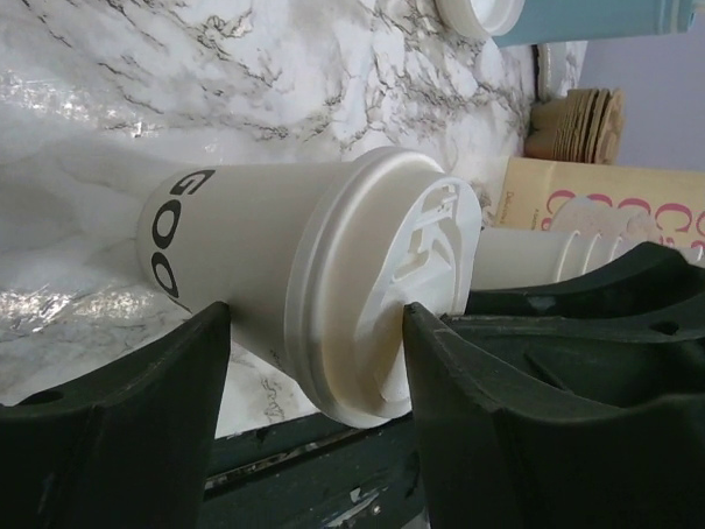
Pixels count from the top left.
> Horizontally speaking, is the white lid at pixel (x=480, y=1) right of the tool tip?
yes
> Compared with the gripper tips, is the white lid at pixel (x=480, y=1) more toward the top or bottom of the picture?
top
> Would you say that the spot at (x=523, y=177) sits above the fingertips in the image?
yes
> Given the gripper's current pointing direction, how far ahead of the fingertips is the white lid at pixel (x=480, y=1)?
29.6 cm
